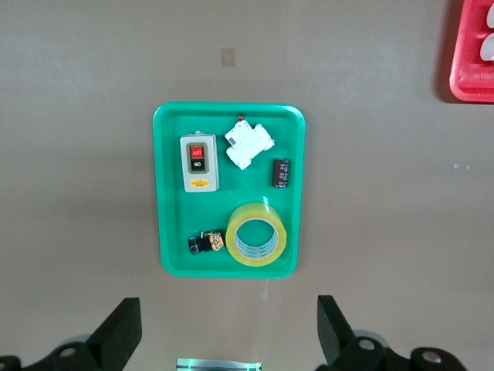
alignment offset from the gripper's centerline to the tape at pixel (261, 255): 32 millimeters to the right / 96 millimeters down.
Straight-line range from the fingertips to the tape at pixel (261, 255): 400 millimeters.
